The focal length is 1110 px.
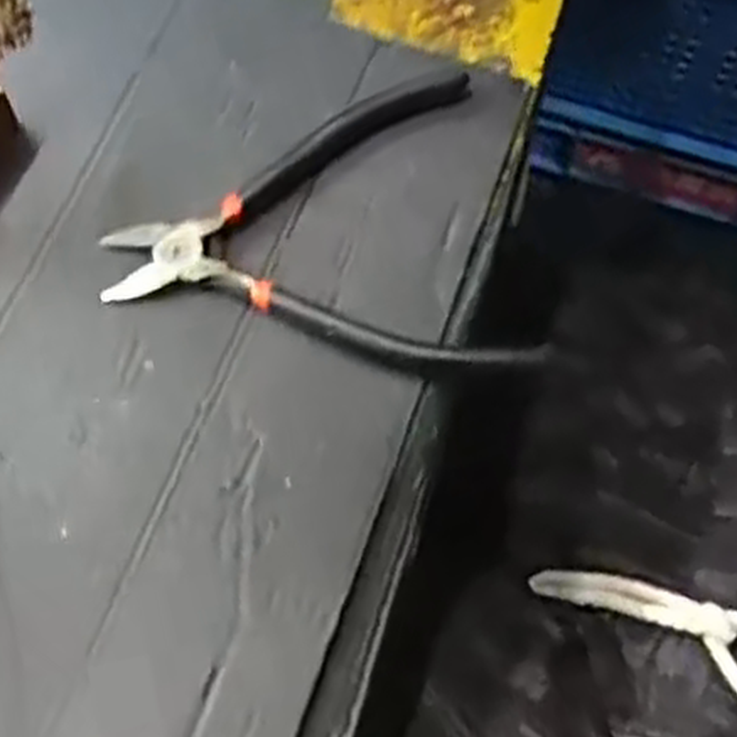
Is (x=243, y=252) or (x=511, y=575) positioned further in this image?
(x=511, y=575)

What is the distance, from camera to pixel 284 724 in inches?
13.25

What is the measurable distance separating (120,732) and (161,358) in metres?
0.121

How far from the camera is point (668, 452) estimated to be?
49.2 cm

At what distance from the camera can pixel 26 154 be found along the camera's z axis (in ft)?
1.321

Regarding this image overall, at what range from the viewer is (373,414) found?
1.229 ft

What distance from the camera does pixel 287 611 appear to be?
348 millimetres

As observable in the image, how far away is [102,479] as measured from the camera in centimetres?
36.6

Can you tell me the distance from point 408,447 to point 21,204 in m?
0.170

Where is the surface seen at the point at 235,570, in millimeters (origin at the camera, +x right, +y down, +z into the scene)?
(-42, 63, 352)

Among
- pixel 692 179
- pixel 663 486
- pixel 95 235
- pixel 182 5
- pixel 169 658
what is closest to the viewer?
pixel 169 658

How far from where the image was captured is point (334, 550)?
357 mm

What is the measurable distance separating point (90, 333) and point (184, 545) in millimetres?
83

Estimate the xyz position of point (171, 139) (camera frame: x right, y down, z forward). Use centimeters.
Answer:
(-7.6, -8.9, 41.9)

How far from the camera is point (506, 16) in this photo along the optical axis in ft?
1.459

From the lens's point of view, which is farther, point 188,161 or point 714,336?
point 714,336

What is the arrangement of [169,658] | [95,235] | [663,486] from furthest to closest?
[663,486] > [95,235] > [169,658]

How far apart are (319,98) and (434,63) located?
1.86 inches

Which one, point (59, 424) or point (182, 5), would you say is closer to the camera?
point (59, 424)

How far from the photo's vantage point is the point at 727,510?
0.455m

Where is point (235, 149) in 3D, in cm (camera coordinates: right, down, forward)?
(-5.3, -8.7, 43.0)

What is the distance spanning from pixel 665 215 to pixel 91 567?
2.560 ft

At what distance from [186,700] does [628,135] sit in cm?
71.9
